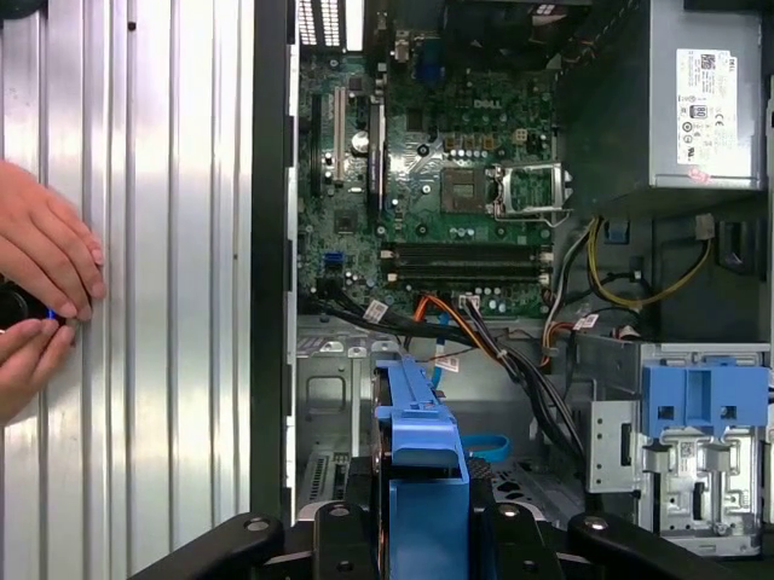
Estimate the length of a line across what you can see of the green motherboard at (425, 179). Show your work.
Physical span ≈ 19.7 cm
Opposite edges: (421, 292), (429, 83)
Span in the image = √((429 − 421)² + (292 − 83)²) = 209 px
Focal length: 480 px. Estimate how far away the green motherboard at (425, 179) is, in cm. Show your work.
Depth = focal length × physical span ÷ span in the image = 480 × 19.7 ÷ 209 = 45.2 cm
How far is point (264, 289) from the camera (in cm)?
28.6
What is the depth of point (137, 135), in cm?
45.4
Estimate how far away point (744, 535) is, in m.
0.322
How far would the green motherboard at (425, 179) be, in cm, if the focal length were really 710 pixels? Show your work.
Depth = focal length × physical span ÷ span in the image = 710 × 19.7 ÷ 209 = 66.9 cm
